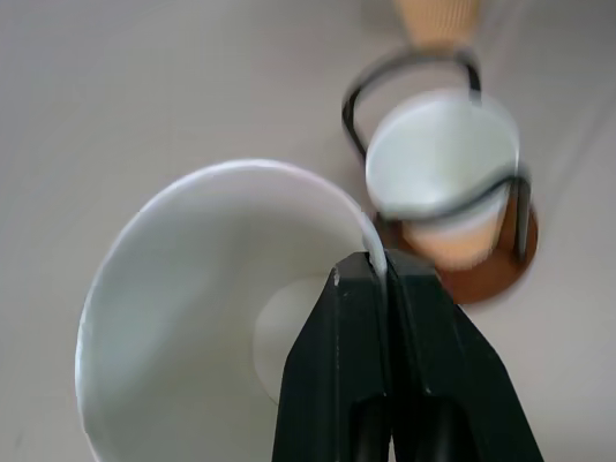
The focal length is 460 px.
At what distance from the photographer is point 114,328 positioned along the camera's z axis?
10.3 cm

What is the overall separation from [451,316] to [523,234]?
0.719ft

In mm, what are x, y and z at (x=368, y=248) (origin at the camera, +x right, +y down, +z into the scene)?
(12, 3, 88)

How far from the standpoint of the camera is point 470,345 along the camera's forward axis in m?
0.06

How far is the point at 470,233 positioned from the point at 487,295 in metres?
0.07

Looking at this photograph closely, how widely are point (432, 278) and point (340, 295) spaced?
0.02m

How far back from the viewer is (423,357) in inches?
2.45

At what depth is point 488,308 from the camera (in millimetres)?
274

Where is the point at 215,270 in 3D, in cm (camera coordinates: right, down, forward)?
(-2.5, 1.1, 12.6)

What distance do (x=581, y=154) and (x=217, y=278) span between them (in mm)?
265

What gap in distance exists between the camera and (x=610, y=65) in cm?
30.3

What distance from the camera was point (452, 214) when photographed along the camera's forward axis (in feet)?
0.59

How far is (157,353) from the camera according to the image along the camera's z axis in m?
0.11

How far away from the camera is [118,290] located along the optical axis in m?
0.10

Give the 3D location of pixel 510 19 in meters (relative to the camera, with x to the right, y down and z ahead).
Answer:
(0.157, -0.165, 0.344)

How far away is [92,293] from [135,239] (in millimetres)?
14

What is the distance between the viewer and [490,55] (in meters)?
0.34

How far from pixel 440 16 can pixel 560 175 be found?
0.454ft
